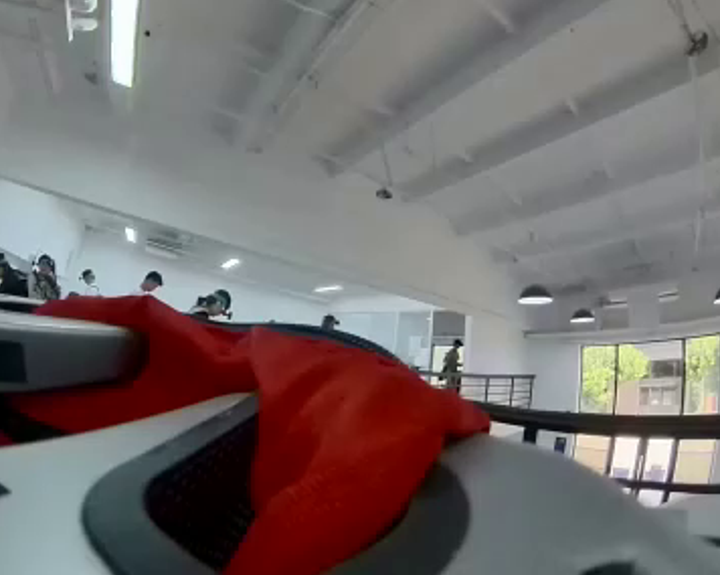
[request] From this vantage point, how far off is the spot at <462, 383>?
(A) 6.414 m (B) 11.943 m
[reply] A
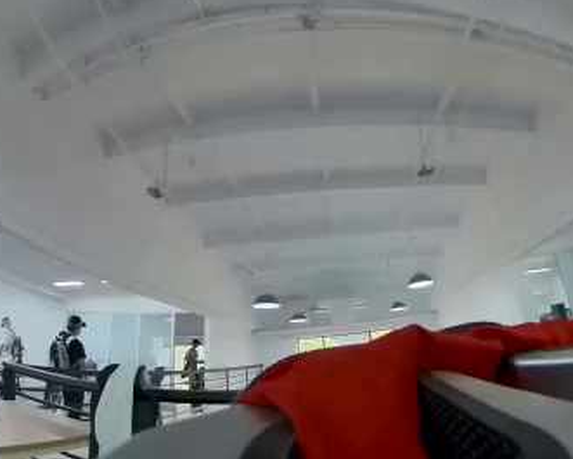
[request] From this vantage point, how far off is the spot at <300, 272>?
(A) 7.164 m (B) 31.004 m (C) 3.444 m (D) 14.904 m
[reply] A
